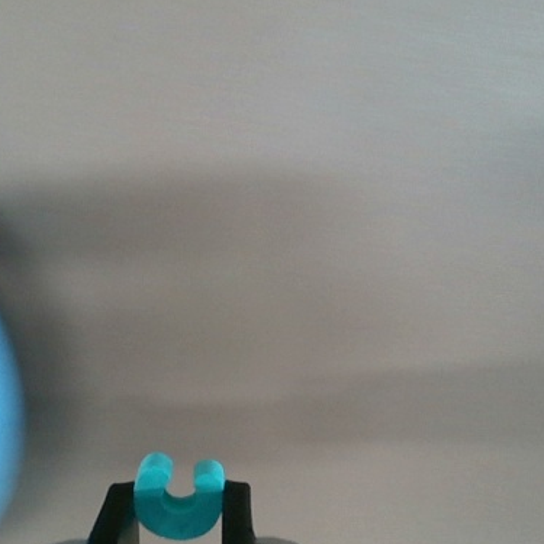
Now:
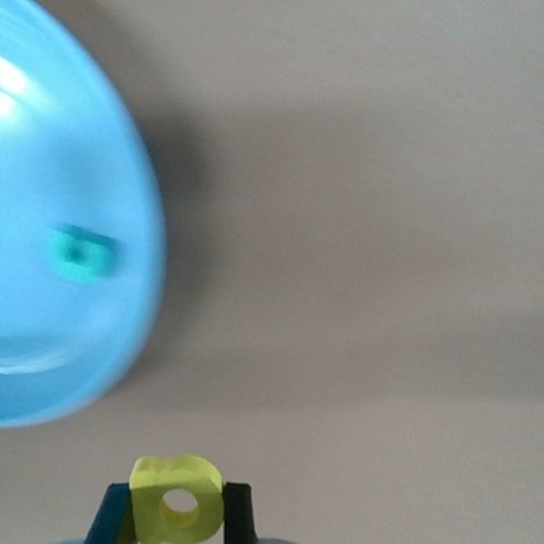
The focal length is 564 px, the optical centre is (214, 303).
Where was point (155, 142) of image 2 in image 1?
[14, 307]
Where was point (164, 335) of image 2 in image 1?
[32, 490]
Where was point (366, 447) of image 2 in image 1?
out of view
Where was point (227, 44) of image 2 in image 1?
[79, 221]
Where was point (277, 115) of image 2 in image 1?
[131, 285]
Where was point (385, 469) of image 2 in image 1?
out of view
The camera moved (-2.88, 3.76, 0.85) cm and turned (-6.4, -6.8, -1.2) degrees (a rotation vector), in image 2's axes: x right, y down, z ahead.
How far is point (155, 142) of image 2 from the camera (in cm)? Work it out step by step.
Same point in image 1: (14, 307)
Lens distortion: small
Without the rotation = (14, 307) rotated by (6.4, 6.8, 1.2) degrees = (86, 241)
Disparity in y = 241 − 142 = 99 px
Pixels from centre = 241 − 303 = -62 px
Depth = (focal length × move down − pixels from centre × move ahead) / disparity = (564 × 3.76 − (-62) × 0.85) / 99 = (2120.64 − (-52.7)) / 99 = 2173.34 / 99 = 22.0 cm
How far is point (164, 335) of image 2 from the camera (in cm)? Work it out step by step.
Same point in image 1: (32, 490)
Lens distortion: small
Without the rotation = (32, 490) rotated by (6.4, 6.8, 1.2) degrees = (105, 415)
Disparity in y = 415 − 335 = 80 px
Pixels from centre = 415 − 303 = 112 px
Depth = (focal length × move down − pixels from centre × move ahead) / disparity = (564 × 3.76 − 112 × 0.85) / 80 = (2120.64 − 95.2) / 80 = 2025.44 / 80 = 25.3 cm
